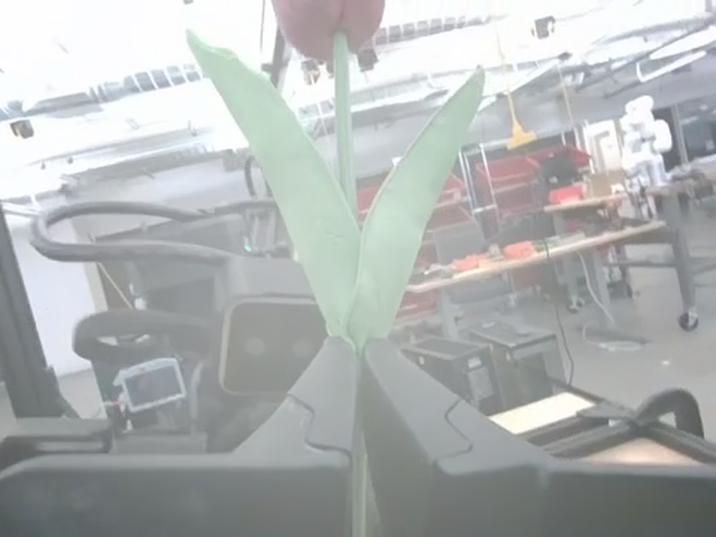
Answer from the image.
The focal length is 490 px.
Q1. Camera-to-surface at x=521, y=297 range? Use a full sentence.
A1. In this image, the depth of the surface at x=521, y=297 is roughly 4.82 m.

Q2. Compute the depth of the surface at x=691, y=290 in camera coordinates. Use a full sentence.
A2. From where the picture was taken, the surface at x=691, y=290 is about 3.36 m away.

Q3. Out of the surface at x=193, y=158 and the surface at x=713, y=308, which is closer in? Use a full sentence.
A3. Of the two, the surface at x=193, y=158 and the surface at x=713, y=308, the one nearest the camera is the surface at x=713, y=308.

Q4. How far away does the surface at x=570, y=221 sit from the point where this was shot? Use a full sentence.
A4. The estimated depth of the surface at x=570, y=221 from the camera is 4.05 m.

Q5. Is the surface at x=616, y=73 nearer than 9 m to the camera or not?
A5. Yes

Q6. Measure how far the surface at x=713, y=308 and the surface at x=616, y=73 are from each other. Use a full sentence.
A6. In the real scene, the surface at x=713, y=308 and the surface at x=616, y=73 are separated by 2.67 m, point to point.

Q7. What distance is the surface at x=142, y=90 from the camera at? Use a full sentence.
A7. Measured from the camera, the surface at x=142, y=90 is 4.19 m away.

